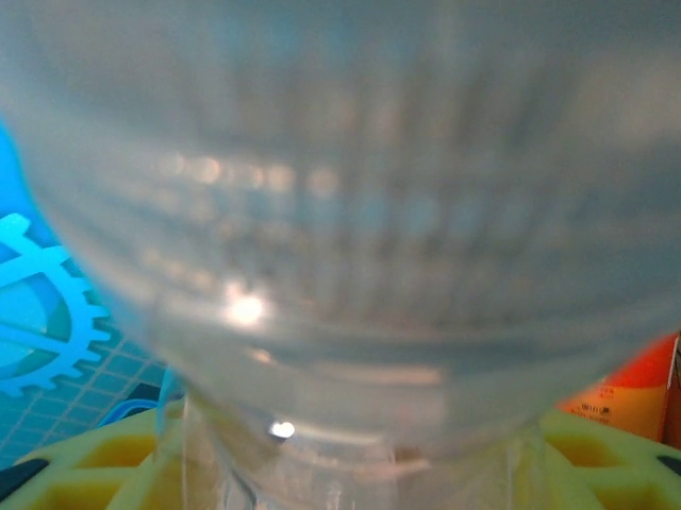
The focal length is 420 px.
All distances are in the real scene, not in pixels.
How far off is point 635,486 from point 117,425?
82mm

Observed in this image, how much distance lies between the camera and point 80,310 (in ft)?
1.217

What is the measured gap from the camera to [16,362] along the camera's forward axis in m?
0.405

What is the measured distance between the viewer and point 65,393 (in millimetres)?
448

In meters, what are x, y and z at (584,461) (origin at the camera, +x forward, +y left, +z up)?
(0.071, -0.042, -0.035)

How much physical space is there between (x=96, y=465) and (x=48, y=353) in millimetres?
418

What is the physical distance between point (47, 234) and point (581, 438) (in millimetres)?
363

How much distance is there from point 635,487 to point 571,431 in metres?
0.014

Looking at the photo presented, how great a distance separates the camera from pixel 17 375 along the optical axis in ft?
1.368

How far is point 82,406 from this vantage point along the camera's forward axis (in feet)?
1.535

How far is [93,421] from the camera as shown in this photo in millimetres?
490

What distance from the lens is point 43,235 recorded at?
0.314 meters

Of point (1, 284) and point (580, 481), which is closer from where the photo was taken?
point (580, 481)

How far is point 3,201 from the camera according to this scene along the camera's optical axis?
11.45 inches

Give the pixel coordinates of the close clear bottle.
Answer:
[341, 213]

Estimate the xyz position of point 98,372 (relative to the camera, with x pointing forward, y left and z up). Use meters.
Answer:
(0.432, 0.255, -0.119)
